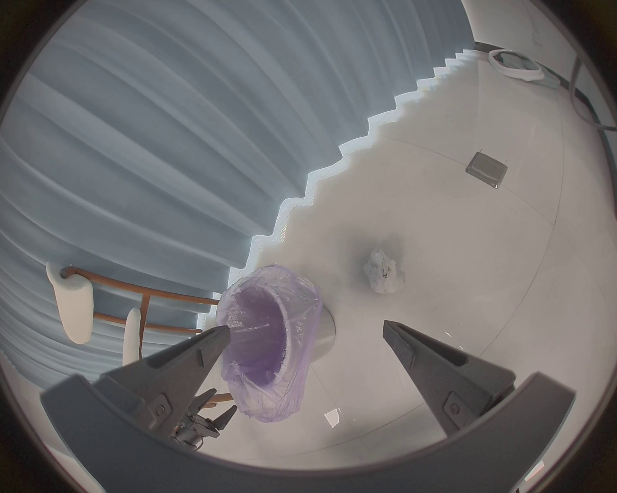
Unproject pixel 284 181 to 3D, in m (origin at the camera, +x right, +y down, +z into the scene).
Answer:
(-0.087, -0.251, 0.612)

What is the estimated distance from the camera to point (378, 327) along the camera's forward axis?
0.385m

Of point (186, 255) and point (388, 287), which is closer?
point (388, 287)

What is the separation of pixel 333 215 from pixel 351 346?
17.01 inches

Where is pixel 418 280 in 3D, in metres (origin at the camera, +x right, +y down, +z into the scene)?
(0.280, 0.085, 0.370)

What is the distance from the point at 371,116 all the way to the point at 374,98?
0.092 metres

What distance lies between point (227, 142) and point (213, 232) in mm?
336

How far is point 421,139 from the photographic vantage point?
493 millimetres

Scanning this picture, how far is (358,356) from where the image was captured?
369 millimetres

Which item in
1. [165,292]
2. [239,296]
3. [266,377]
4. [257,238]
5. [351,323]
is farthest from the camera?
[257,238]

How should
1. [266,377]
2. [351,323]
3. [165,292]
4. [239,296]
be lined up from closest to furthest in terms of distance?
[266,377] → [239,296] → [351,323] → [165,292]

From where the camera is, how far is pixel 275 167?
0.546 m

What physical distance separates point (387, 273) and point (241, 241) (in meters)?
0.600

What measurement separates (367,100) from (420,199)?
499mm

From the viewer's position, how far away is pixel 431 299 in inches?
13.09

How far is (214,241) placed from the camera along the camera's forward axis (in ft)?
1.976

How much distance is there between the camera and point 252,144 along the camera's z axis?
0.458 metres

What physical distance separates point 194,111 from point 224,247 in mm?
489

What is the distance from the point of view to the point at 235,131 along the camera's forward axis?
16.29 inches

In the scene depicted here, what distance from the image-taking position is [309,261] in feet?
1.923

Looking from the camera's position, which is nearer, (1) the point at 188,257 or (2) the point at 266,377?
(2) the point at 266,377

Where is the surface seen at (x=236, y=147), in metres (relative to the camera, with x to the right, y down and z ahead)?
(-0.226, -0.319, 0.462)

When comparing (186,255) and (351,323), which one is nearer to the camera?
(351,323)
